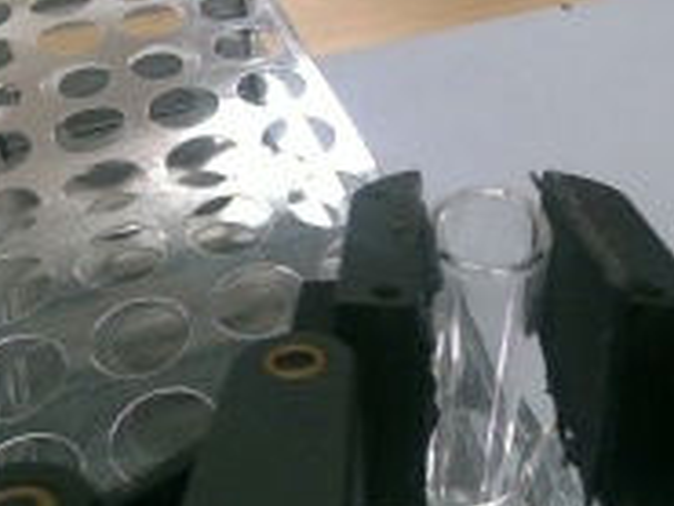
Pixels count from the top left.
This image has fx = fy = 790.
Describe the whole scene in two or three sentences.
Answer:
A black two-jaw gripper is positioned around a clear, open-topped tube. To the left is a shiny silver sheet with rows of round holes. A pale grey surface and a strip of light wood-coloured surface are visible behind them.
Distance of the silver metal rack at <81, 158> from the lens (millimeters)?
Answer:
The distance between the camera and the silver metal rack at <81, 158> comes out to 196 mm.
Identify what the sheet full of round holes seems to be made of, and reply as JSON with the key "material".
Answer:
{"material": "metal"}
Of the point at <358, 151> and the point at <63, 12>, which one is farther from the camera?
Answer:
Depth comparison of the point at <63, 12> and the point at <358, 151>: the farther is the point at <63, 12>.
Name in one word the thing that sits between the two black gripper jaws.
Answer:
Tube
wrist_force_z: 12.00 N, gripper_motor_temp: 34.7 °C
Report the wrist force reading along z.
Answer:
12.00 N
At what distance from the camera does the point at <541, 70> appear (millimeters)?
Answer:
The z-distance from the camera to the point at <541, 70> is 339 mm.
From the camera's point of view, is the point at <592, 354> more than 100 mm away?
Answer:
no
